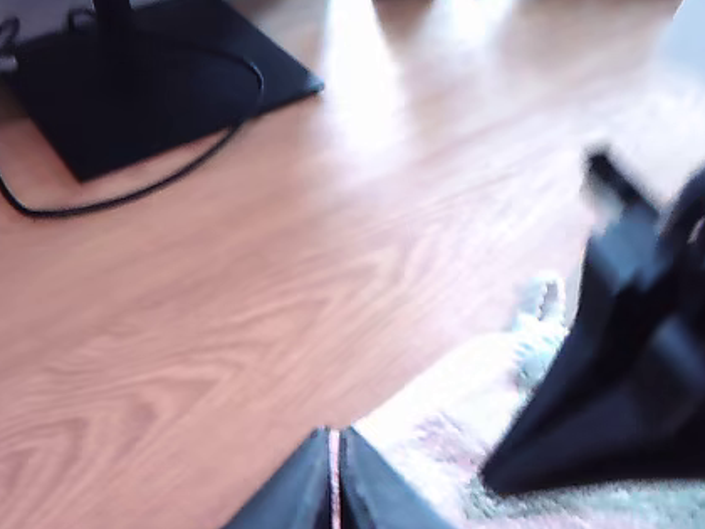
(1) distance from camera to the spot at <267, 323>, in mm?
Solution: 373 mm or so.
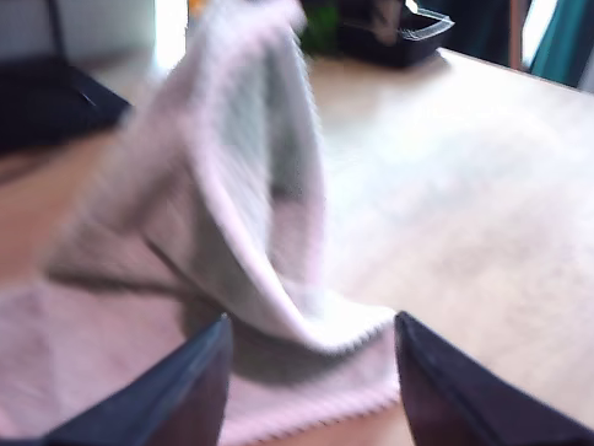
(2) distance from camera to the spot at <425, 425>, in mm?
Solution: 110 mm or so.
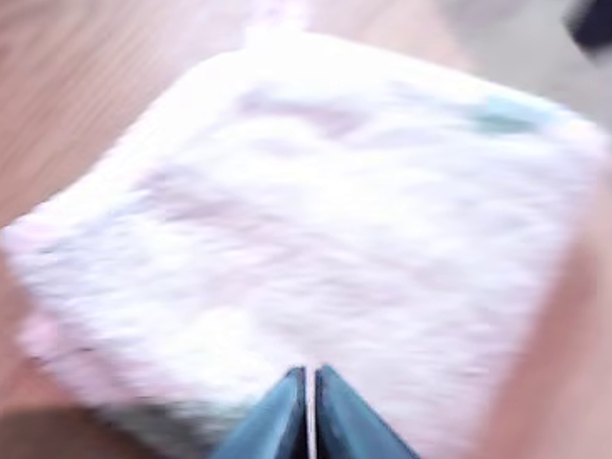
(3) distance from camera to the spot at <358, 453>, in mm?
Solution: 98 mm or so.
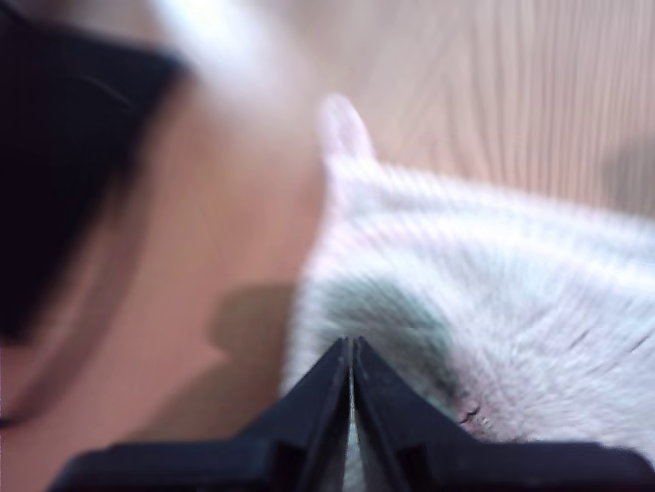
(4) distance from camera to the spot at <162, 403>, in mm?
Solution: 199 mm or so.
